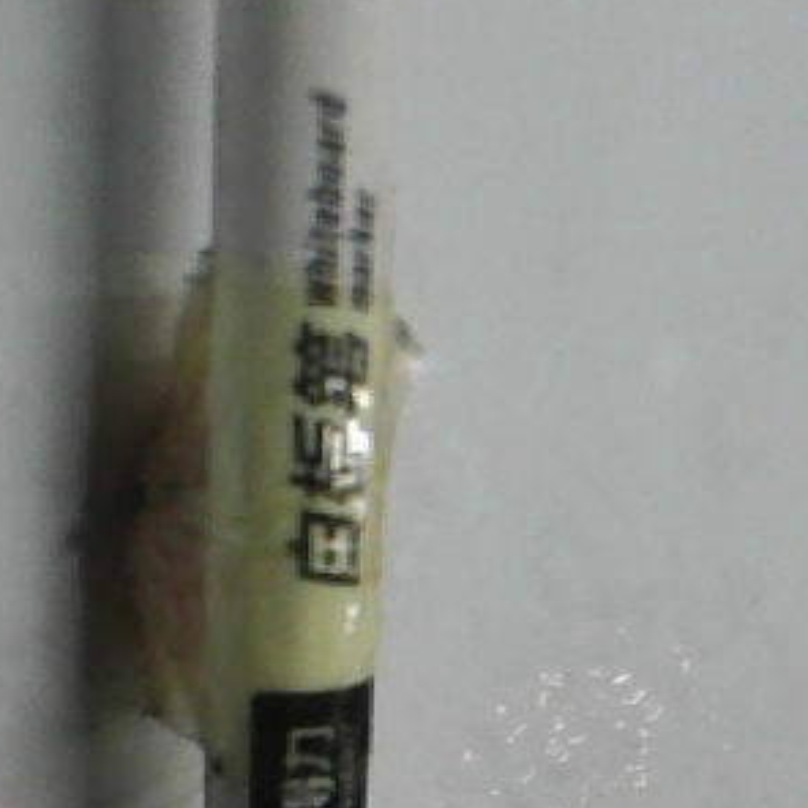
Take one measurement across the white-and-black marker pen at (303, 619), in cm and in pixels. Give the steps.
True size ≈ 1.5 cm
Edges: (208, 617), (377, 622)
Apparent size = √((377 - 208)² + (622 - 617)²) = 169 px
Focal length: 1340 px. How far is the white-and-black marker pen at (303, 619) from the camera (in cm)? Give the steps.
Distance = focal length · true size / apparent size = 1340 · 1.5 / 169 = 11.9 cm
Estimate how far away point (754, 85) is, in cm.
16.7
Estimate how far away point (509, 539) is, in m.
0.156
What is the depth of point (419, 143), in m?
0.135
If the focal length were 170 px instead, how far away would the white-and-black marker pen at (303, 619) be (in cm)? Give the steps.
Distance = focal length · true size / apparent size = 170 · 1.5 / 169 = 1.5 cm
